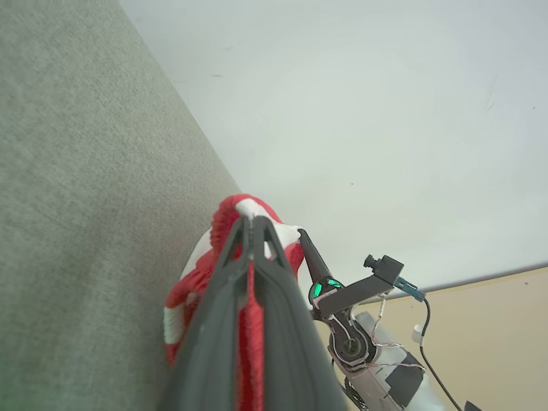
Please report the distance between the lens and the point at [102, 191].
a. 10 centimetres b. 20 centimetres
Answer: a
Please report the distance between the lens and the point at [30, 117].
a. 8 centimetres b. 16 centimetres
Answer: a
Please report the distance between the lens and the point at [2, 41].
a. 7 centimetres b. 4 centimetres
Answer: a
Please report the distance between the lens and the point at [139, 142].
a. 14 centimetres b. 23 centimetres
Answer: a
Please report the distance between the lens and the point at [255, 174].
a. 66 centimetres b. 21 centimetres c. 37 centimetres
Answer: a
Please report the distance between the lens and the point at [334, 101].
a. 55 centimetres b. 96 centimetres
Answer: a
Let me know the depth of the point at [70, 44].
a. 5 centimetres b. 10 centimetres c. 21 centimetres d. 3 centimetres
Answer: b
